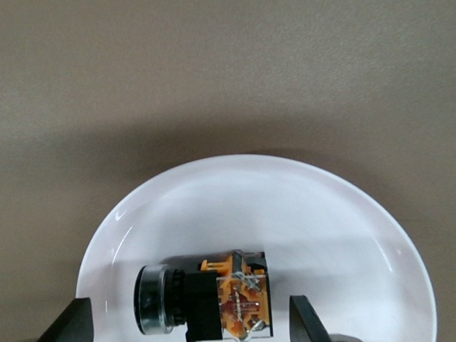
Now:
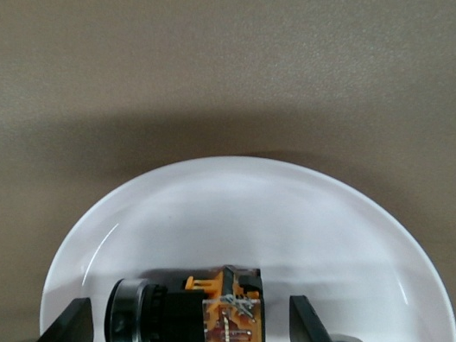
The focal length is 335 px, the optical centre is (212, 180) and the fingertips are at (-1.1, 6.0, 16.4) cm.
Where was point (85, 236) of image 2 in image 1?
[111, 230]
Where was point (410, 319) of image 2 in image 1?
[395, 288]
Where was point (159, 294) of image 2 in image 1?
[178, 276]
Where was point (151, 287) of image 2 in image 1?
[171, 271]
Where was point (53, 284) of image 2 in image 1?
[86, 272]
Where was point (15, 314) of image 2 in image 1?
[50, 300]
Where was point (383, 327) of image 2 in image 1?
[372, 298]
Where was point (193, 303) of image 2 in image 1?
[208, 282]
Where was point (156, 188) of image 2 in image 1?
[170, 186]
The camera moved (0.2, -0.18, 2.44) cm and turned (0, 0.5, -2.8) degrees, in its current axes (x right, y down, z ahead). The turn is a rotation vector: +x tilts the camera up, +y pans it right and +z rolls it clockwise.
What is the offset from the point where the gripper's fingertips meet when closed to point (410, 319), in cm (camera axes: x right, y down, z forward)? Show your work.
Match in image 1: (395, 288)
Lens distortion: small
Corrected for the turn = (395, 288) rotated by (0, -0.5, 2.8) degrees = (386, 296)
Shift in x = 386 - 410 = -24 px
Pixels from centre = 386 - 212 = 174 px
Depth = (focal length * move right - pixels from centre * move ahead) / shift = (335 * 0.2 - 174 * 2.44) / (-24) = (67 - 424.56) / (-24) = -357.56 / (-24) = 14.9 cm
Right of the camera ≈ 8.9 cm
Down from the camera ≈ 6.3 cm
From the fingertips = (right, down, depth) - fingertips = (8.9, 6.3, 14.9) - (-1.1, 6.0, 16.4) = (10.0, 0.3, -1.5) cm
Between the fingers? no
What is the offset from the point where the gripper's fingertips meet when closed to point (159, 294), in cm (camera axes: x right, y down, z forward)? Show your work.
Match in image 1: (178, 276)
Lens distortion: small
Corrected for the turn = (178, 276) rotated by (0, -0.5, 2.8) degrees = (170, 274)
Shift in y = 274 - 294 = -20 px
Pixels from centre = 274 - 180 = 94 px
Depth = (focal length * move down - pixels from centre * move ahead) / shift = (335 * (-0.18) - 94 * 2.44) / (-20) = (-60.3 - 229.36) / (-20) = -289.66 / (-20) = 14.5 cm
Right of the camera = (x - centre x) * depth / focal length = (159 - 212) * 14.5 / 335 = -2.3 cm
Down from the camera = (y - centre y) * depth / focal length = (294 - 180) * 14.5 / 335 = 4.9 cm
From the fingertips = (right, down, depth) - fingertips = (-2.3, 4.9, 14.5) - (-1.1, 6.0, 16.4) = (-1.2, -1.1, -1.9) cm
Between the fingers? maybe
